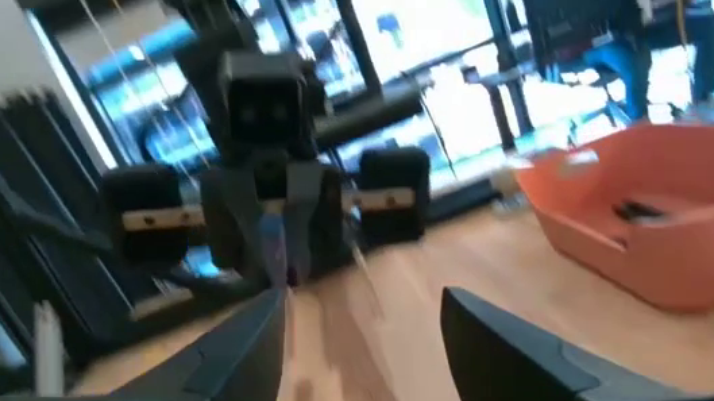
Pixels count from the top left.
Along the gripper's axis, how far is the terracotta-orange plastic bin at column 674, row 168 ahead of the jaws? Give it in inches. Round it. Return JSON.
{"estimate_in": 12}
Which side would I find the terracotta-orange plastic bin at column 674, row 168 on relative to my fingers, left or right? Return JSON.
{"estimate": "right"}
